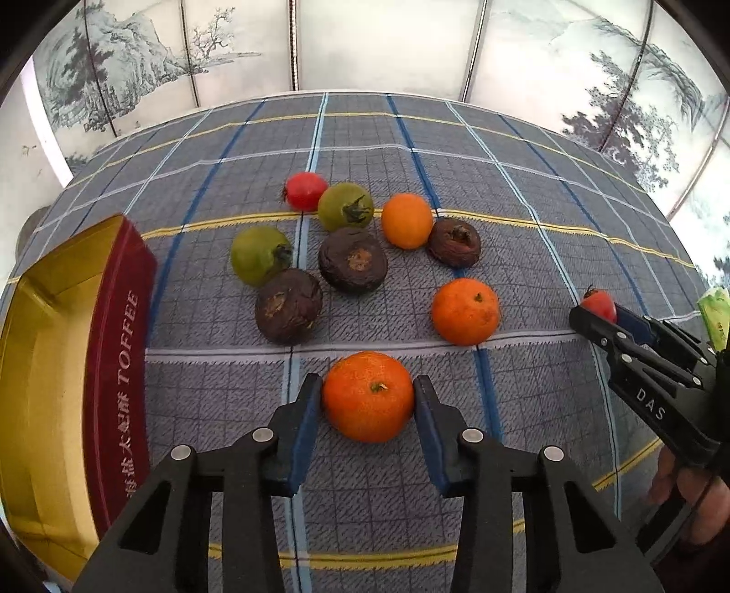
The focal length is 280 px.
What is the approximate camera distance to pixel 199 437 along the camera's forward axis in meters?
0.115

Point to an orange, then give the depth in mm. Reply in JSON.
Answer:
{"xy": [367, 396], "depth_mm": 103}

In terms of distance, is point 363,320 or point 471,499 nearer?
point 471,499

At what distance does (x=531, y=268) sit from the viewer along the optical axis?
7.26 inches

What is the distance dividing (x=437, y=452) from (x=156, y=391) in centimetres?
15.1

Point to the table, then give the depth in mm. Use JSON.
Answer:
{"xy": [524, 255], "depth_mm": 191}

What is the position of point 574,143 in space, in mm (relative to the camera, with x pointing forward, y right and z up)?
(392, 444, 350)

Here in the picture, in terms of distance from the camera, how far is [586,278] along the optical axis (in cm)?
18.6

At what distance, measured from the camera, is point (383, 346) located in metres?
0.148

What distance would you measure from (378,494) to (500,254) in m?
0.175

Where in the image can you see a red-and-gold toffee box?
(114, 365)

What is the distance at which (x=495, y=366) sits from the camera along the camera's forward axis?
0.143 meters

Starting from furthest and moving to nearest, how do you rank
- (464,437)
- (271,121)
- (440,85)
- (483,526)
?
(440,85) → (271,121) → (464,437) → (483,526)

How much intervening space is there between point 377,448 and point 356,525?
40 millimetres

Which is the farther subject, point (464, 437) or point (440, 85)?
point (440, 85)

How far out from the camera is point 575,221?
22.7cm

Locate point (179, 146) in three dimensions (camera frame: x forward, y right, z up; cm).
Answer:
(27.2, -25.6, 22.3)

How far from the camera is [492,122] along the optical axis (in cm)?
34.9

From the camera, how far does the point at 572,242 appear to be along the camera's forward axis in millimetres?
208

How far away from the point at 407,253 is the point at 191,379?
154 mm
